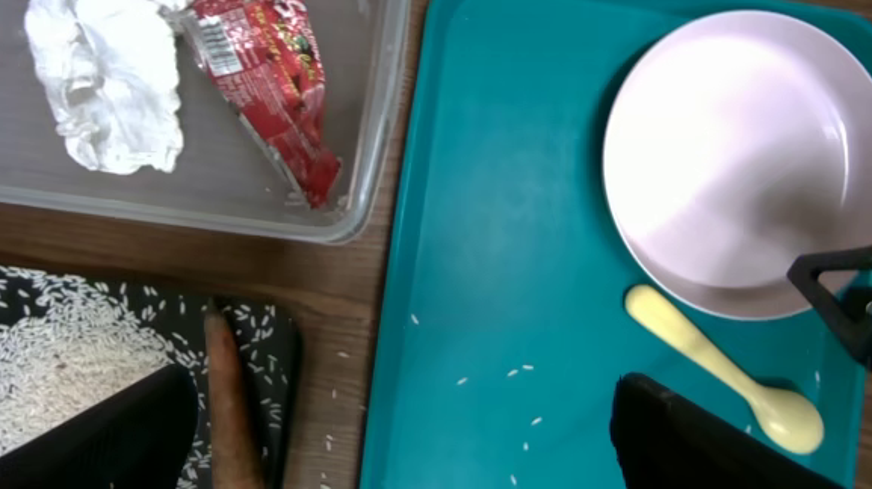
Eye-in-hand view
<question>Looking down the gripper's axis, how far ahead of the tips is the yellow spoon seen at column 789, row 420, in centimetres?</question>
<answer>Approx. 14.6 cm.</answer>
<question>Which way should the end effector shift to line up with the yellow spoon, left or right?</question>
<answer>Right.</answer>
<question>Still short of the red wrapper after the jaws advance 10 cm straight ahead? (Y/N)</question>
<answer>Y.</answer>
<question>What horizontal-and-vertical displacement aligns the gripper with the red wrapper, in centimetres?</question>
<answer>8.4 cm to the left; 3.1 cm up.</answer>
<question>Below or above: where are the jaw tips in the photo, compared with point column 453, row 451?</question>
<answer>Above.</answer>
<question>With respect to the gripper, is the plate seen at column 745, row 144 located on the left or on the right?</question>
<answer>Right.</answer>
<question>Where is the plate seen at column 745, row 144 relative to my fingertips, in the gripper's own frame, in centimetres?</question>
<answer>21.7 cm to the right; 2.2 cm down; 23.1 cm forward.</answer>
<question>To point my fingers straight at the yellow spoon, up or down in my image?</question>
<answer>Down.</answer>
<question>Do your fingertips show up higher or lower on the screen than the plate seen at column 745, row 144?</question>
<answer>Lower.</answer>
